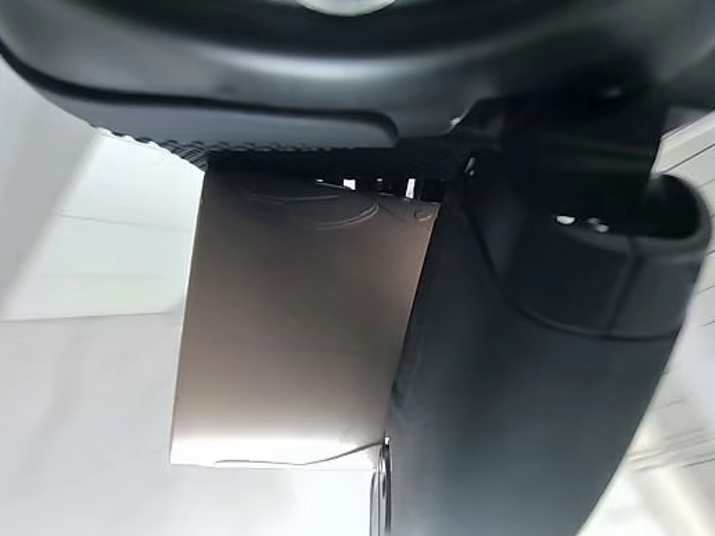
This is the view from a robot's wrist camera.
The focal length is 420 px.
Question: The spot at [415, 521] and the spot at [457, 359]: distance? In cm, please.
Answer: They're about 3.5 cm apart.

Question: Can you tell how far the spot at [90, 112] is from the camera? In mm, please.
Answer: 65 mm, roughly.

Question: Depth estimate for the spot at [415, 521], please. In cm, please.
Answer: The depth is 7.9 cm.

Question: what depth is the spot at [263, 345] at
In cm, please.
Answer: The spot at [263, 345] sits about 9.2 cm away.

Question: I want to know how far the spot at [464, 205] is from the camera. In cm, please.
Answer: It's 6.0 cm away.

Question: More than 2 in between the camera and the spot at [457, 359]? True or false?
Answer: True

